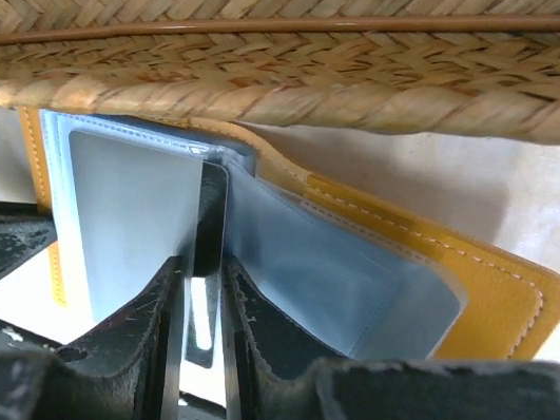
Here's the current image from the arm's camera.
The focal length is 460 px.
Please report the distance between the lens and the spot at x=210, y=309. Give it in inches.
About 6.2 inches from the camera.
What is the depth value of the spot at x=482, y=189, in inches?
Looks like 4.7 inches.
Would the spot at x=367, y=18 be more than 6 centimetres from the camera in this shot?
yes
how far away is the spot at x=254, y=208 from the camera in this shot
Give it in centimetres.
Maybe 12.8 centimetres.
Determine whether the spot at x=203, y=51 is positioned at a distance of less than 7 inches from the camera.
yes
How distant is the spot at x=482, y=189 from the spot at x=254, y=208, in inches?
Roughly 2.3 inches.
